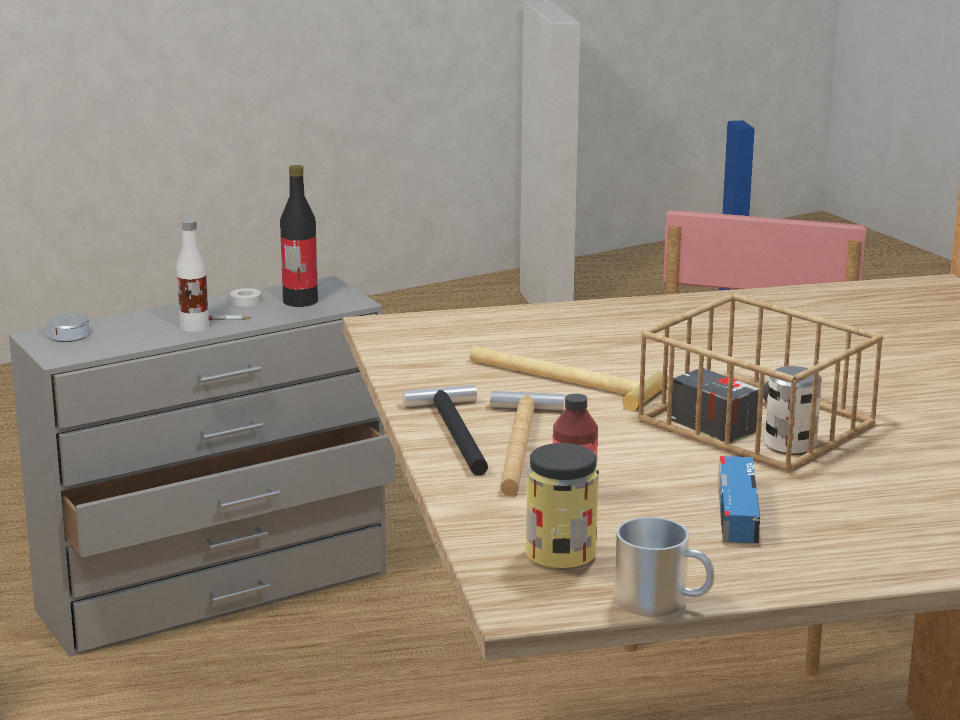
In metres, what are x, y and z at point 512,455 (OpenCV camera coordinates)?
(0.045, 0.133, 2.595)

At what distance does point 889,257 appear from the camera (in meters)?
6.41

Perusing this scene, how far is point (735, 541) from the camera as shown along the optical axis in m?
2.41

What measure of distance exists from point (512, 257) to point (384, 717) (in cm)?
278.7

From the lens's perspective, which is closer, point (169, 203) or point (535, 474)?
point (535, 474)

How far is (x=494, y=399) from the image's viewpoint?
9.182 feet

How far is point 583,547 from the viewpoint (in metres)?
2.33

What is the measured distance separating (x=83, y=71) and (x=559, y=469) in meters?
3.38

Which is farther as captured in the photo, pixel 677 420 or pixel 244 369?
pixel 244 369

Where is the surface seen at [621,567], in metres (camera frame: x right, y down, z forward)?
(0.169, 0.247, 2.228)

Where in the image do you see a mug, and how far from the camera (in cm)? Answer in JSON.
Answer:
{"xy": [655, 567], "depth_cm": 220.3}

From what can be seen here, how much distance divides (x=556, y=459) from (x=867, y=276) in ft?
13.48

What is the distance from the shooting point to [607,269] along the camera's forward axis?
6.28m

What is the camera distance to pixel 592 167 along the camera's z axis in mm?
6315

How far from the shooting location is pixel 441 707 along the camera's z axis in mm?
3737

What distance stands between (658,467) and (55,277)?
3.22m

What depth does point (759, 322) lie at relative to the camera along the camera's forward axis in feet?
9.35

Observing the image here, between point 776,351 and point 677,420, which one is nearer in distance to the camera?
point 677,420
